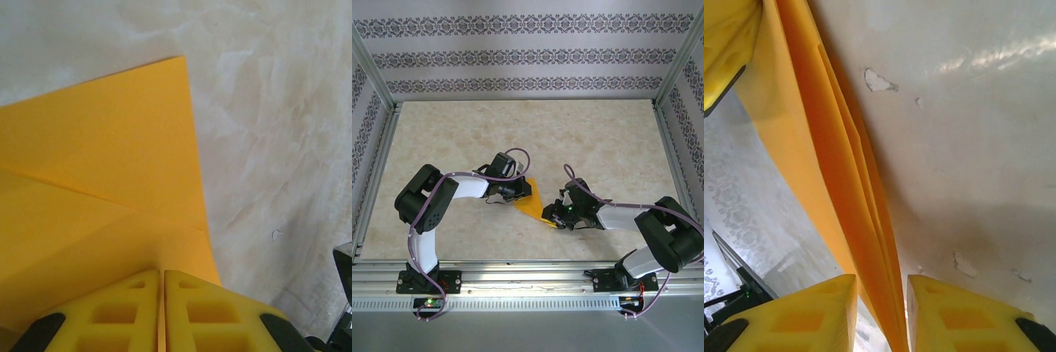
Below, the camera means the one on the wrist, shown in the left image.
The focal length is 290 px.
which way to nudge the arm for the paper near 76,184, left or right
Left.
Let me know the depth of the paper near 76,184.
6.7cm.
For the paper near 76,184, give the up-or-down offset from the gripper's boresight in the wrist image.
Up 4.1cm.
